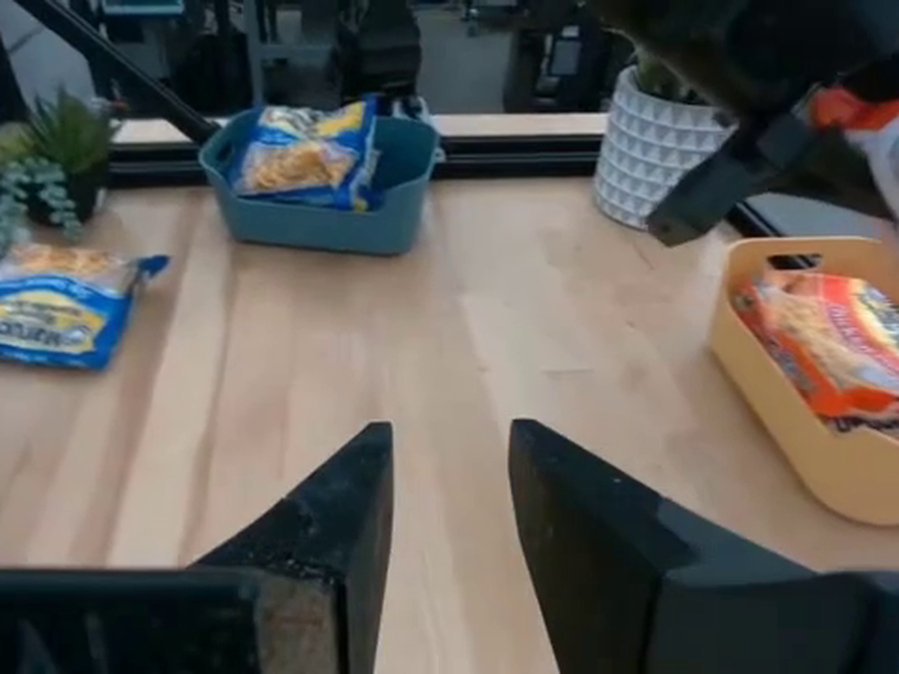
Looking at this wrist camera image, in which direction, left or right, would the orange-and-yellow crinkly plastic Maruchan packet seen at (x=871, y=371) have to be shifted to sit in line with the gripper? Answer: Left.
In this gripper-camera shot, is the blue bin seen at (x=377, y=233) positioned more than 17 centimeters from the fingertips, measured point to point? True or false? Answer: True.
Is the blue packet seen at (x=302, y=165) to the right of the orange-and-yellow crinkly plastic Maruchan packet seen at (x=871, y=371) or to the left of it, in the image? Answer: Left.
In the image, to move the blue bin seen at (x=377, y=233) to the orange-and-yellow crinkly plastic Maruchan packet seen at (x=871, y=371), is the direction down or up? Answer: Down.
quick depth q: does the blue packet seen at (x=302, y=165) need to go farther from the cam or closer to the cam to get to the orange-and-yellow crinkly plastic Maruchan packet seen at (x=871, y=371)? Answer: Closer.
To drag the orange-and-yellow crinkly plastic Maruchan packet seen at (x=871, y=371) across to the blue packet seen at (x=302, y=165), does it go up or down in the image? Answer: Up.
